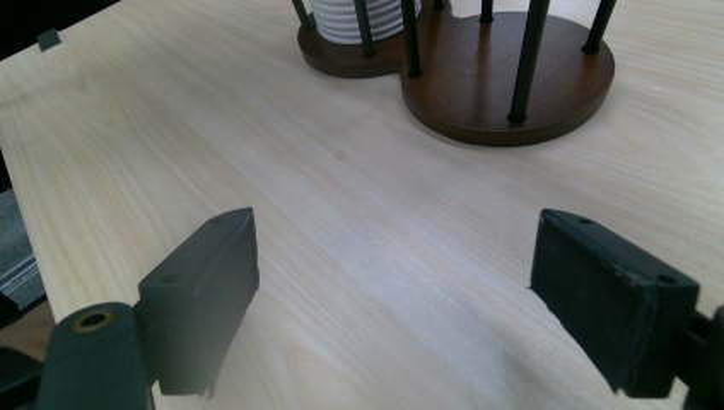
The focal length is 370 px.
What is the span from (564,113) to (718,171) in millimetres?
61

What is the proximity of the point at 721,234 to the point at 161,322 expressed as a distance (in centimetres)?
17.9

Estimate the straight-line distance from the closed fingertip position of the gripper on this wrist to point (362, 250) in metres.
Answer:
0.05

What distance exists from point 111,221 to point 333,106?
13.9 centimetres

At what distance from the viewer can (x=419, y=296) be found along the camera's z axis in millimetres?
142

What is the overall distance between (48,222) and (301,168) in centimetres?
15.1

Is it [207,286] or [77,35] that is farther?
[77,35]

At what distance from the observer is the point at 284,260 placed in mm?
163

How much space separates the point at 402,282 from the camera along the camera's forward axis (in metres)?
0.15

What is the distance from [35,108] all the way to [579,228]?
396mm

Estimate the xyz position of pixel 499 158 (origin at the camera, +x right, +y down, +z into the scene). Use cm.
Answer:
(6.5, -2.2, 17.4)

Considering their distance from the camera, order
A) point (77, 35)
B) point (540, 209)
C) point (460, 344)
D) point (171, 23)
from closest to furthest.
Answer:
point (460, 344)
point (540, 209)
point (171, 23)
point (77, 35)

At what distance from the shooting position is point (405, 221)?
16.3 centimetres

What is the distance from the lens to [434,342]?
0.13 metres

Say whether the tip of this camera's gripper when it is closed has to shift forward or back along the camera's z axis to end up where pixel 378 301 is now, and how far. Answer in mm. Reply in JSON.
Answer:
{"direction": "forward", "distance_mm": 31}

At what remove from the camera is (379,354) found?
5.17 inches

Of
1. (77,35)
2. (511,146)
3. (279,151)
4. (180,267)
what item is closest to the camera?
(180,267)

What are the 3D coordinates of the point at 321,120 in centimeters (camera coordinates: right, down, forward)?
(-2.3, -4.9, 21.7)

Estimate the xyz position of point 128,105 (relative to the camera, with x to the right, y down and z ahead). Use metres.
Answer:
(-0.173, -0.074, 0.274)

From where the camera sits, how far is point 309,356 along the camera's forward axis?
13.6cm

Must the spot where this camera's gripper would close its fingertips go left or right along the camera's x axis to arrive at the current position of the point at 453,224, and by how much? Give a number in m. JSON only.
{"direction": "right", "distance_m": 0.030}

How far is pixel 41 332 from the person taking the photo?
25.9 centimetres

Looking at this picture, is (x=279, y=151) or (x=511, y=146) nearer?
(x=511, y=146)

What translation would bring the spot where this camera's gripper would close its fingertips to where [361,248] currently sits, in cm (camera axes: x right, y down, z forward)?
(-0.9, 1.2, 4.7)

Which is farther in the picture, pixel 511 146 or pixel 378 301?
pixel 511 146

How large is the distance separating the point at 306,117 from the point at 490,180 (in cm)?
11.4

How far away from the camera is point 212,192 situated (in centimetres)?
19.9
